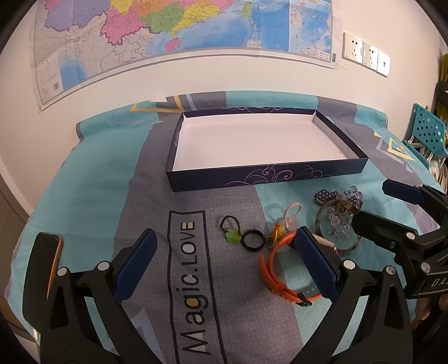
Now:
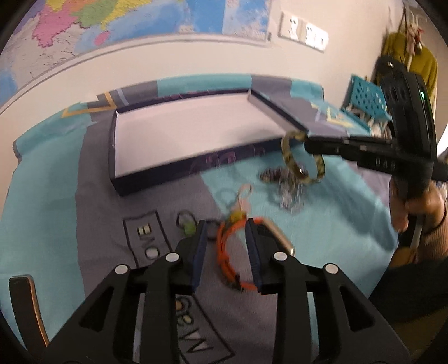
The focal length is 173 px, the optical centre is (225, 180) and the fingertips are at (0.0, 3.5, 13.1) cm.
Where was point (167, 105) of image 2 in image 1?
[234, 116]
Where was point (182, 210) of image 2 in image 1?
[228, 216]
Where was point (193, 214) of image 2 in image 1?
[238, 221]
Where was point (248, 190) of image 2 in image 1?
[297, 209]
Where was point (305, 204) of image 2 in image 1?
[352, 231]
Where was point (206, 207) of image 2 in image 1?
[253, 218]
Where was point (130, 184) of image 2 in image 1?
[185, 182]
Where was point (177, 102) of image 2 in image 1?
[244, 115]
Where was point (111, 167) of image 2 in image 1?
[170, 162]
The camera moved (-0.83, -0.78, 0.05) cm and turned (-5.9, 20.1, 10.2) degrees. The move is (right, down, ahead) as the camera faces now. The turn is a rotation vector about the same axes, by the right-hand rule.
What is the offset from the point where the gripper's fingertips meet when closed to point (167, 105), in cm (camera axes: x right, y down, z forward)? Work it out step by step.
Match in image 1: (234, 116)
Lens distortion: too large to triangulate
Estimated depth ≈ 29.5 cm
Right of the camera ≈ -11.1 cm
Down from the camera ≈ -14.5 cm
From the fingertips = (right, down, depth) - fingertips = (-11.1, -14.5, 29.5) - (0.0, 3.5, 13.1) = (-11.1, -18.0, 16.4) cm
Would the fingertips close on that exact spot? no
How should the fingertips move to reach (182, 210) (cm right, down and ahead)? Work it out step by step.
Match in image 1: (228, 216)
Lens distortion: too large to triangulate
Estimated depth ≈ 17.3 cm
Right of the camera ≈ -4.5 cm
Down from the camera ≈ 3.2 cm
From the fingertips = (right, down, depth) - fingertips = (-4.5, 3.2, 17.3) - (0.0, 3.5, 13.1) = (-4.5, -0.3, 4.2) cm
Would the fingertips close on that exact spot? no
